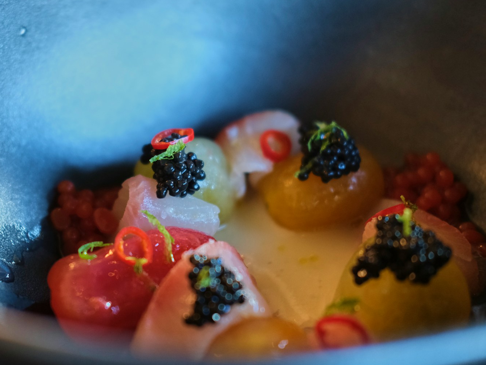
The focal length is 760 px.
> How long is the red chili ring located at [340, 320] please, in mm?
Approximately 11 millimeters.
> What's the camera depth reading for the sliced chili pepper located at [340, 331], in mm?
Approximately 155 millimeters.
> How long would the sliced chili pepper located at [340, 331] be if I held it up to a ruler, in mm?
Approximately 11 millimeters.
